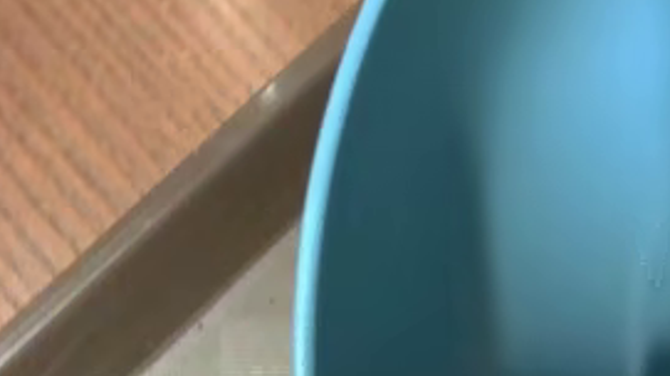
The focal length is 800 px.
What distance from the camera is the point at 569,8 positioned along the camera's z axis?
101 mm

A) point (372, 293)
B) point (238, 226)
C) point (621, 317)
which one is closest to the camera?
point (372, 293)

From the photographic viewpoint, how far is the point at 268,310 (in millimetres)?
131

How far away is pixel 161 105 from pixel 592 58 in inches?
2.99

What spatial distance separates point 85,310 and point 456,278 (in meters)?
0.06

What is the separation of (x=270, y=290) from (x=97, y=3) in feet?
0.21

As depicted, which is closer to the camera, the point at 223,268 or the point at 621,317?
the point at 621,317

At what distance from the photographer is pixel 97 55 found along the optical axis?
14.8 centimetres

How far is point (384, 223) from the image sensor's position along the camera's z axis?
87 mm

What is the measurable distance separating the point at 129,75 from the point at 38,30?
0.02 meters

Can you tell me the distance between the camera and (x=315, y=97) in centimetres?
12.9

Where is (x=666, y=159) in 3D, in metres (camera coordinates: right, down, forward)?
(0.047, -0.004, 0.109)

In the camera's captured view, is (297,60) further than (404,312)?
Yes

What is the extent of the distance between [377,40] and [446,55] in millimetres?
12

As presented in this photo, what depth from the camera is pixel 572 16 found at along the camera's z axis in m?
0.10

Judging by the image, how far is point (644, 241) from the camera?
108 millimetres

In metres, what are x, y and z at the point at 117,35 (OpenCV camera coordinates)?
(-0.038, -0.027, 0.149)

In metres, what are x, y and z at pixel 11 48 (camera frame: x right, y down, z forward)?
(-0.057, -0.025, 0.151)

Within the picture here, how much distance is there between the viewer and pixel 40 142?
5.73 inches

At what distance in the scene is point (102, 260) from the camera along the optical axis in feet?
0.41

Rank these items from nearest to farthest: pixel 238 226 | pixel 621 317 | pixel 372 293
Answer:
pixel 372 293 → pixel 621 317 → pixel 238 226

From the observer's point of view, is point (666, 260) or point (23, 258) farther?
point (23, 258)

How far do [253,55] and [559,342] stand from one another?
0.07 m
